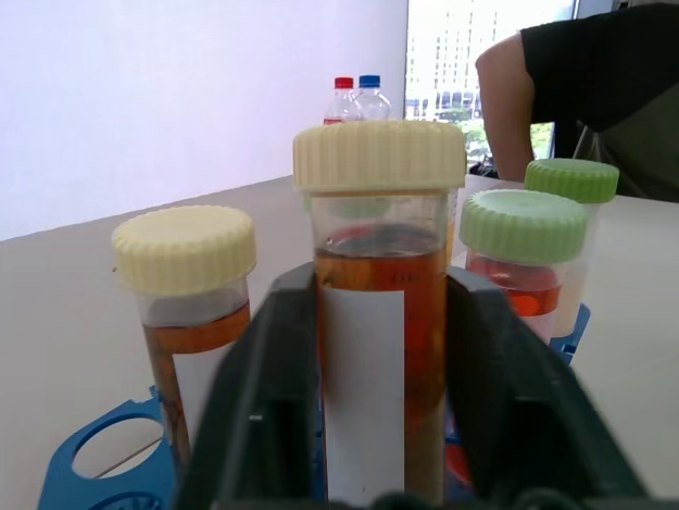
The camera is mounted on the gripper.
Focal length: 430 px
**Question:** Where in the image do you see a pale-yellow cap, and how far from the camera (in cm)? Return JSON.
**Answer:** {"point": [379, 159], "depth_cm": 8}

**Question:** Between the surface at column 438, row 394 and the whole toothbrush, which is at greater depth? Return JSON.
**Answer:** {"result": null}

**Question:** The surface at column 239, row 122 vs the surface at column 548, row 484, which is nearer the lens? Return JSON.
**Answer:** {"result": "surface at column 548, row 484"}

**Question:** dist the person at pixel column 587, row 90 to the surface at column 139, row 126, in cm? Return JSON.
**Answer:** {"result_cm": 79}

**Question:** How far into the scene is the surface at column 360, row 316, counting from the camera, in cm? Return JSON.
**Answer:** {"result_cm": 8}

